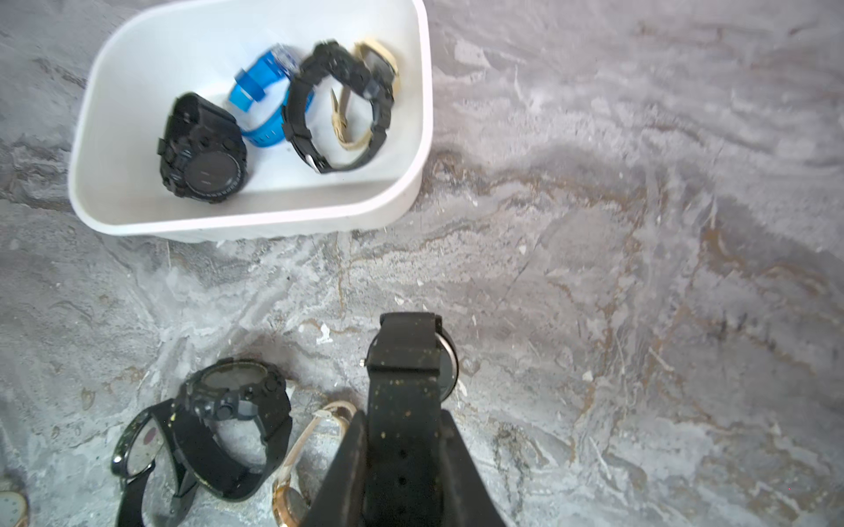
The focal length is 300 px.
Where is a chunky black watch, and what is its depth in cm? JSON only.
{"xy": [332, 61], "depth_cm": 19.3}
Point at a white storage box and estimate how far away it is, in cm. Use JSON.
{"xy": [183, 48], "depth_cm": 24.4}
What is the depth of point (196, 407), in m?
0.174
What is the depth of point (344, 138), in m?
0.238
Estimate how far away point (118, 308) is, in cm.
25.3
